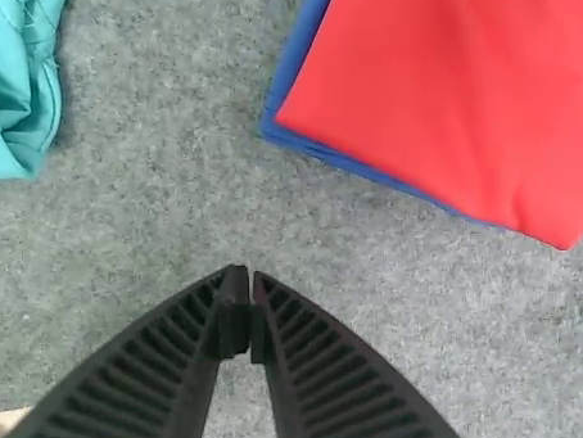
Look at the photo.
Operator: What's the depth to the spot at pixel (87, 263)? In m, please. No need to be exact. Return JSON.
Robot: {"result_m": 0.26}
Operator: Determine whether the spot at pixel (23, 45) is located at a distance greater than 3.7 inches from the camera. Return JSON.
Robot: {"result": true}
